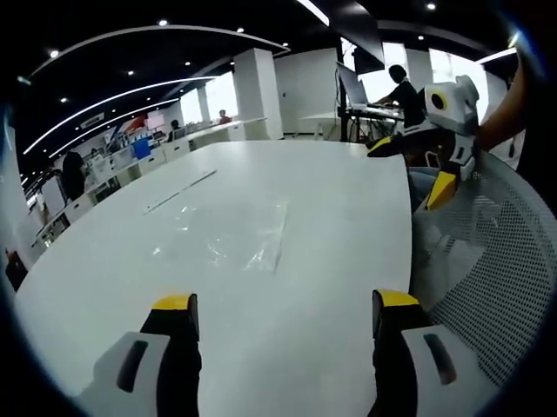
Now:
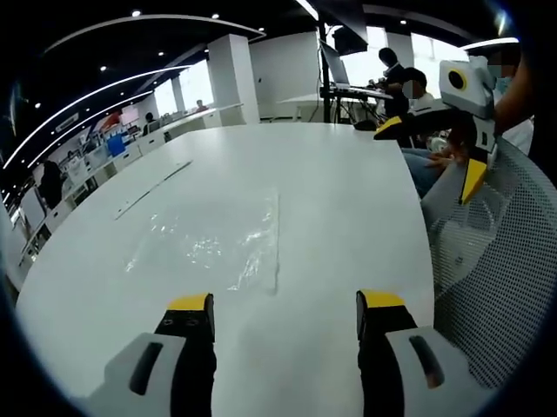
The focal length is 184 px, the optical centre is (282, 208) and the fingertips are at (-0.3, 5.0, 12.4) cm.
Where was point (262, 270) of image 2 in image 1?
[267, 266]
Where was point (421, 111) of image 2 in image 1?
[410, 131]
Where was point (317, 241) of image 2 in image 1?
[315, 243]
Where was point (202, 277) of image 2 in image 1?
[216, 269]
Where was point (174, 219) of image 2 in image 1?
[197, 220]
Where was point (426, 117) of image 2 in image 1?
[413, 136]
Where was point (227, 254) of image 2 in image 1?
[240, 252]
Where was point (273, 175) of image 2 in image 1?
[286, 187]
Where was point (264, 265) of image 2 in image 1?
[269, 262]
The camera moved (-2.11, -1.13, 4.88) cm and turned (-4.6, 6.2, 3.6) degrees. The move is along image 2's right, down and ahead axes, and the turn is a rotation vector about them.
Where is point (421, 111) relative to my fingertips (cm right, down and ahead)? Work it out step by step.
Match in image 1: (410, 131)
Lens distortion: too large to triangulate
Depth by eye ≈ 17.0 cm
Right of the camera ≈ 18.9 cm
Down from the camera ≈ -13.2 cm
Offset = (right, down, depth) - fingertips = (18.9, -13.2, 17.0) - (-0.3, 5.0, 12.4) = (19.2, -18.2, 4.6) cm
Between the fingers? no
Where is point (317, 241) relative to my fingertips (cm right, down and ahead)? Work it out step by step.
Match in image 1: (315, 243)
Lens distortion: small
With the camera's turn undone = (315, 243) rotated by (4.6, -6.2, -3.6) degrees = (296, 226)
Disparity in x = 296 - 317 = -21 px
Pixels from centre = 296 - 282 = 14 px
Depth = (focal length × move right - pixels from centre × move ahead) / disparity = (184 × (-2.11) - 14 × 4.88) / (-21) = (-388.24 - 68.32) / (-21) = -456.56 / (-21) = 21.7 cm
Right of the camera = (x - centre x) × depth / focal length = (317 - 282) × 21.7 / 184 = 4.1 cm
Down from the camera = (y - centre y) × depth / focal length = (241 - 208) × 21.7 / 184 = 3.9 cm
Offset = (right, down, depth) - fingertips = (4.1, 3.9, 21.7) - (-0.3, 5.0, 12.4) = (4.4, -1.1, 9.3) cm
Between the fingers? no
